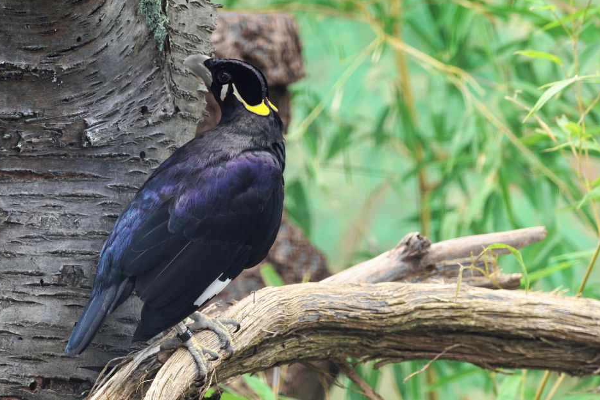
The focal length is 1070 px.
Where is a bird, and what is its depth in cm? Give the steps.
Location: (196, 218)
Edge pixels: (134, 341), (265, 80)
Size in the image = sqrt((265 - 134)^2 + (341 - 80)^2) = 292 px
True size: about 21.5 cm
Depth = focal length * true size / size in the image = 1070 * 21.5 / 292 = 78.8 cm
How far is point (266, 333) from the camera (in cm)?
77.3
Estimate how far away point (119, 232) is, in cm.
76.6
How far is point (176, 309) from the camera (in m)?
0.751
